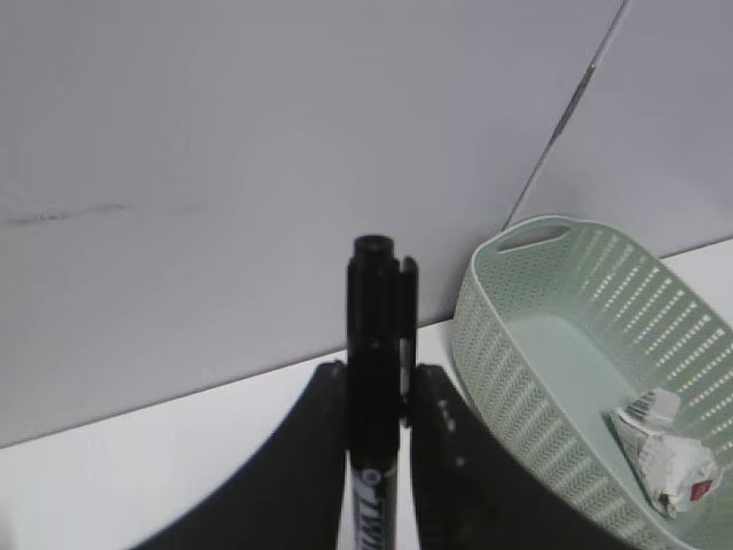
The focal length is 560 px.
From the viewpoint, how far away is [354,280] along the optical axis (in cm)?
10.2

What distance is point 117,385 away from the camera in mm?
314

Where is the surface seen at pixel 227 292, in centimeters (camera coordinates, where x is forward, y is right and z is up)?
(29.7, -7.4, -2.0)

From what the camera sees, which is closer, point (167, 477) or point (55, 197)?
point (55, 197)

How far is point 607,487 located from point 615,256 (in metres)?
0.19

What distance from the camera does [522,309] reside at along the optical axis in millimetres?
440

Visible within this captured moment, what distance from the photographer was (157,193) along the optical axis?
0.751 ft

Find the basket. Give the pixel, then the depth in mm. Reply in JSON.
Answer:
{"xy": [515, 345], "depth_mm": 311}

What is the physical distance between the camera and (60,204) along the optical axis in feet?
0.70

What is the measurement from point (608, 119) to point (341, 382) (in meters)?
0.29

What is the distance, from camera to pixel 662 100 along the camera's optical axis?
1.143 ft

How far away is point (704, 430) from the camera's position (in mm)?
376

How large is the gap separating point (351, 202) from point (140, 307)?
0.12m

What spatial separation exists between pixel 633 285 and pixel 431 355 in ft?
0.51

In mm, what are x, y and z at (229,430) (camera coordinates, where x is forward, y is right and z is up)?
(342, -83, -106)

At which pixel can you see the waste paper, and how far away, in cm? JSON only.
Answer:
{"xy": [664, 460], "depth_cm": 35.1}

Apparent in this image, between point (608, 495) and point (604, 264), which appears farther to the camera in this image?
point (604, 264)

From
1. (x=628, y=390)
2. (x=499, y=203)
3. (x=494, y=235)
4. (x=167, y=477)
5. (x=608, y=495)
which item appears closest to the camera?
(x=608, y=495)

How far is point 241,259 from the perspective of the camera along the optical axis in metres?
0.28

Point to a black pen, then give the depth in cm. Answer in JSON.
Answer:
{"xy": [375, 345], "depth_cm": 10.3}
